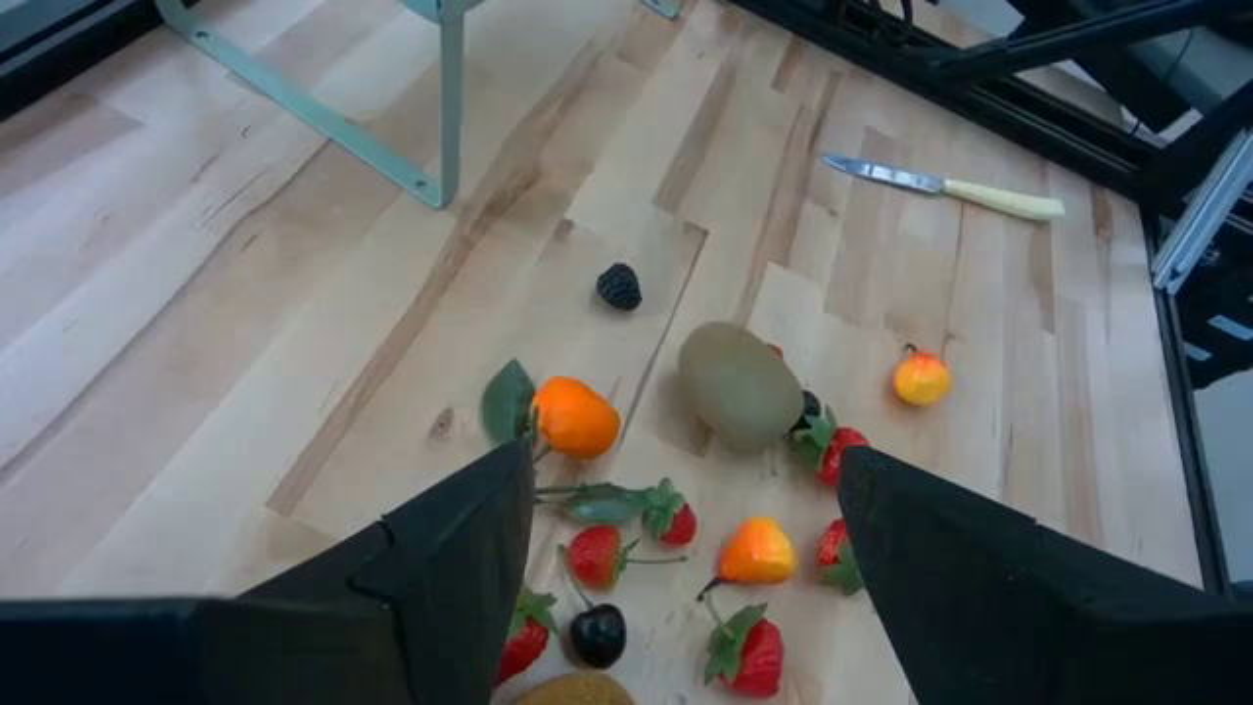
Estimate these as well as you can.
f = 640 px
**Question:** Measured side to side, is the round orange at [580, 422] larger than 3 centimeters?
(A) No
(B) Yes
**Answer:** B

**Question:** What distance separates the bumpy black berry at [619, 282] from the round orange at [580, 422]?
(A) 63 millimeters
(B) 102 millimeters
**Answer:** B

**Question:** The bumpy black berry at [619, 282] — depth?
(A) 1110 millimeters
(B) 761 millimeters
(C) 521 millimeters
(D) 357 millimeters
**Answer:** D

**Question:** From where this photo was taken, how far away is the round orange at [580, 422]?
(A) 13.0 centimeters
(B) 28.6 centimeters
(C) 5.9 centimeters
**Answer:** B

